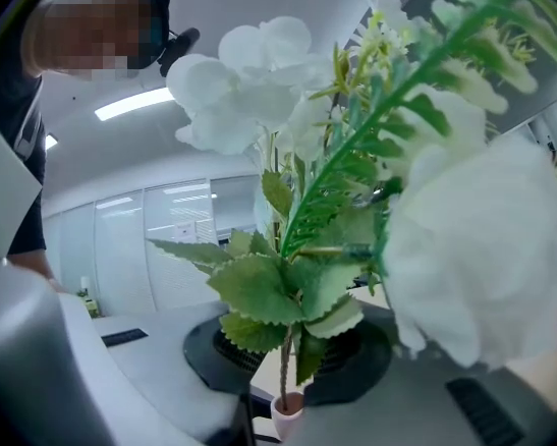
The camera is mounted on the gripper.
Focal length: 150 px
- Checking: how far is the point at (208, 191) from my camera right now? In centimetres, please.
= 234
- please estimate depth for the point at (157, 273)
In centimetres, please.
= 183
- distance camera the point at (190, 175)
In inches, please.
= 90
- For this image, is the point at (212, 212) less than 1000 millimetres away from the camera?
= Nope
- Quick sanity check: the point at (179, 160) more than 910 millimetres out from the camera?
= Yep
